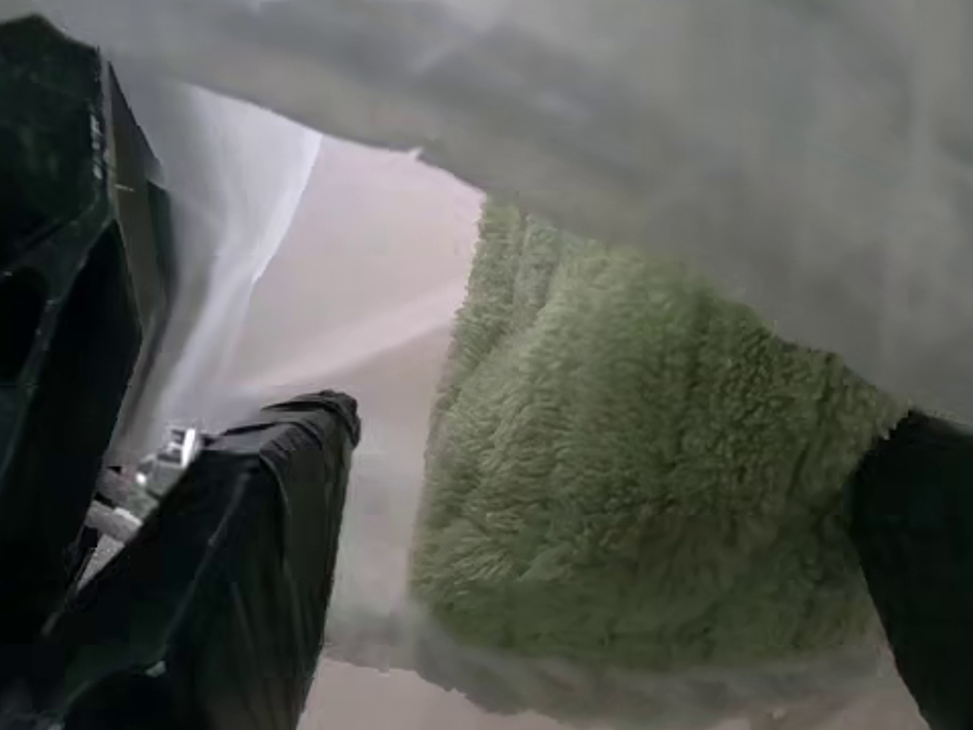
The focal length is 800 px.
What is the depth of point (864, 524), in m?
0.085
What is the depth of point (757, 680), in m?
0.096
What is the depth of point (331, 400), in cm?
10.4
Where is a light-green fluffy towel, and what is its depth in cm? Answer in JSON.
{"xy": [643, 459], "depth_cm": 8.3}
